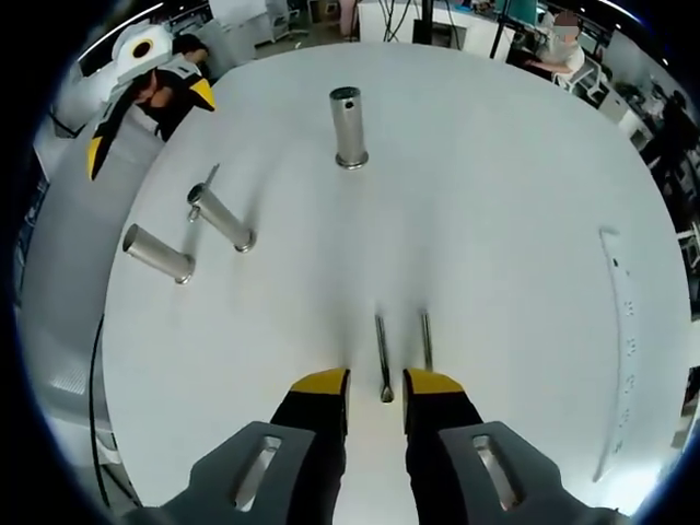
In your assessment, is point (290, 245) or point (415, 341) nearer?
point (415, 341)

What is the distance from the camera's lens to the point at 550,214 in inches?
6.02

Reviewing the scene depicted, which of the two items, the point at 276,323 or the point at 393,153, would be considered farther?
the point at 393,153

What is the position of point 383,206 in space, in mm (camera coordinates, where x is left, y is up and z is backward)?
(-14, 43, -158)

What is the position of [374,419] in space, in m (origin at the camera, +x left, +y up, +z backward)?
(-0.006, -0.087, -0.113)

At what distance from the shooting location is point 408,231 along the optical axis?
15.1 centimetres

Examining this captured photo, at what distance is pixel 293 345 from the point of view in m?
0.13

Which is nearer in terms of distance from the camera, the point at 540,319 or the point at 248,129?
the point at 540,319

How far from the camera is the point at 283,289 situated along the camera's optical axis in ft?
0.46

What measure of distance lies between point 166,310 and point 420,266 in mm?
201

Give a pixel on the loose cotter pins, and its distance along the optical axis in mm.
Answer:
[382,350], 126 mm

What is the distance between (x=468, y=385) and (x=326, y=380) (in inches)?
3.35

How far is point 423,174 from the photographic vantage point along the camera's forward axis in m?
0.17

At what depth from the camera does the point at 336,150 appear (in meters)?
0.18

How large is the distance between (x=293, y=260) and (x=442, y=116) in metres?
0.20

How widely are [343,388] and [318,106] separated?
0.26 m

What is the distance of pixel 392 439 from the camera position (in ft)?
0.35

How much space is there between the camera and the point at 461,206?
0.16 metres
